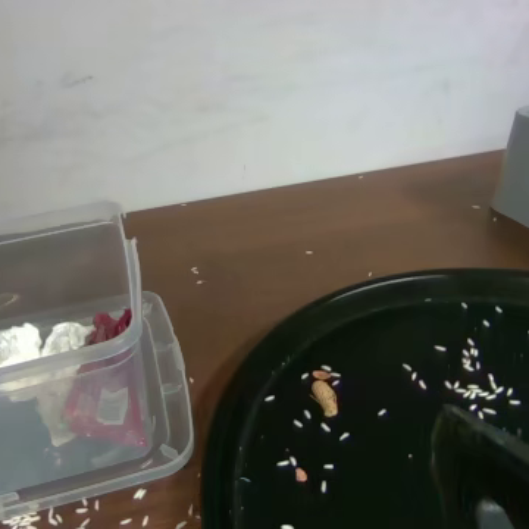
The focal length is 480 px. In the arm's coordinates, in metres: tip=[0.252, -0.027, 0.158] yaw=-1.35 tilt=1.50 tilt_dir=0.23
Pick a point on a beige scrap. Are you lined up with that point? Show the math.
Beige scrap: at (324, 391)
Going straight down, the gripper lands: below the image
Offset right in the image ≈ 0.061 m
Offset up in the image ≈ 0.163 m
Image right, in the arm's axes = (cos(yaw), sin(yaw)) = (cos(-1.35), sin(-1.35)) = (0.219, -0.976)
Image up, in the arm's axes = (-sin(yaw), cos(yaw)) = (0.976, 0.219)
Move = offset right × image right + offset up × image up = 0.061 × (0.219, -0.976) + 0.163 × (0.976, 0.219) = (0.172, -0.024) m
Target = tip + move = (0.252, -0.027) + (0.172, -0.024) = (0.424, -0.051) m
Length of the move = √(0.172² + (-0.024)²) = 0.174 m
Lined up (within 0.02 m)? 0.174 ≥ 0.02, so no
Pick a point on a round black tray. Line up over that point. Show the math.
Round black tray: at (366, 331)
Going straight down, the gripper lands: below the image
Offset right in the image ≈ 0.106 m
Offset up in the image ≈ 0.220 m
Image right, in the arm's axes = (cos(yaw), sin(yaw)) = (cos(-1.35), sin(-1.35)) = (0.219, -0.976)
Image up, in the arm's axes = (-sin(yaw), cos(yaw)) = (0.976, 0.219)
Move = offset right × image right + offset up × image up = 0.106 × (0.219, -0.976) + 0.220 × (0.976, 0.219) = (0.238, -0.055) m
Target = tip + move = (0.252, -0.027) + (0.238, -0.055) = (0.490, -0.082) m
Length of the move = √(0.238² + (-0.055)²) = 0.244 m
Already lined up (within 0.02 m)? 0.244 ≥ 0.02, so no
